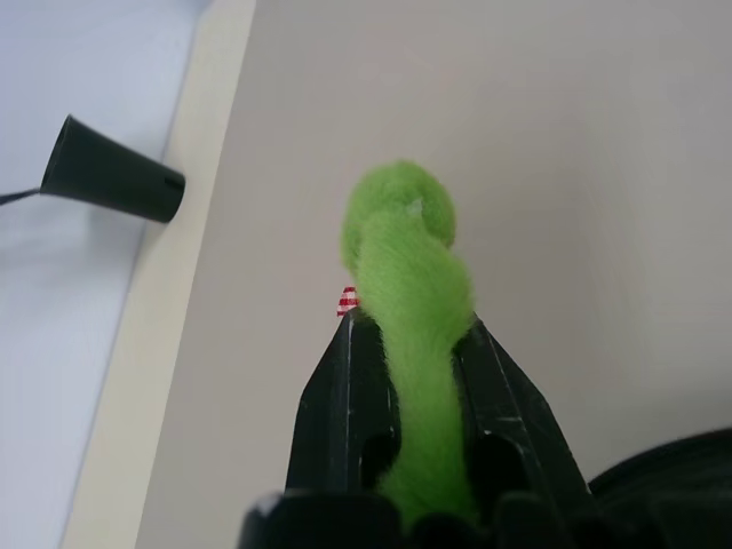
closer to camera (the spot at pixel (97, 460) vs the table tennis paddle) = Table tennis paddle not visible
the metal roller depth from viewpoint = Metal roller not found
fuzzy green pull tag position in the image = (405, 257)
